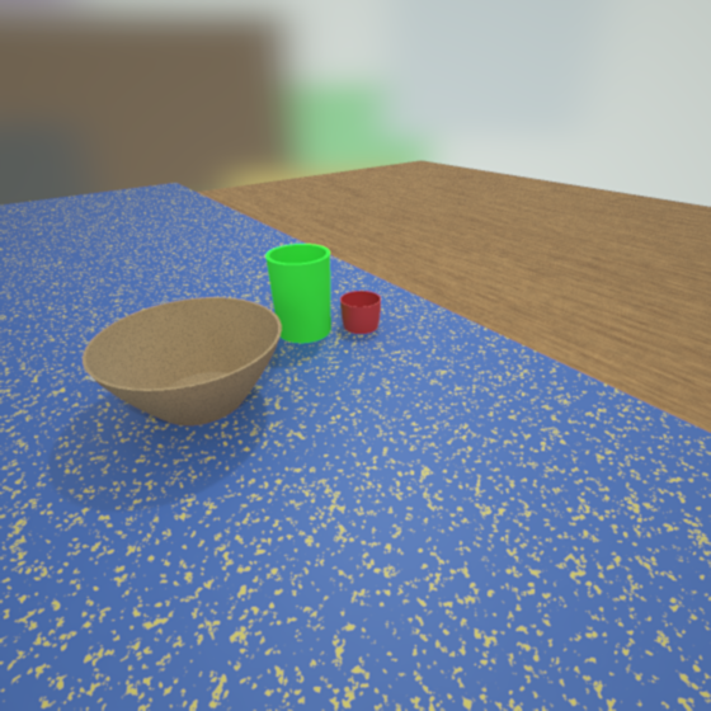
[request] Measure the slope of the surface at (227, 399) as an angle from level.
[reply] 57°
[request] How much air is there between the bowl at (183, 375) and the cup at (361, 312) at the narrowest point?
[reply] 0.11 metres
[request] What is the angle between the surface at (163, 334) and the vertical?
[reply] 31°
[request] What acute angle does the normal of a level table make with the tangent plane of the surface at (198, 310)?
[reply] 24°
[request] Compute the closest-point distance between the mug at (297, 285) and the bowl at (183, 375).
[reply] 0.04 metres
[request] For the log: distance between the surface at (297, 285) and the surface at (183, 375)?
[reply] 0.15 metres
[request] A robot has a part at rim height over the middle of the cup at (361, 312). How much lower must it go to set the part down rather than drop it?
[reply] 0.03 metres
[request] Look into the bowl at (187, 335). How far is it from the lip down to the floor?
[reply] 0.07 metres
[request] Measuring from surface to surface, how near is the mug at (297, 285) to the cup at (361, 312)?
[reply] 0.01 metres
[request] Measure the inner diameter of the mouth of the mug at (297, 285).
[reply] 0.06 metres
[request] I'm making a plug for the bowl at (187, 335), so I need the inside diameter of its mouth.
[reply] 0.16 metres
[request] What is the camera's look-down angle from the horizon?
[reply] 32°
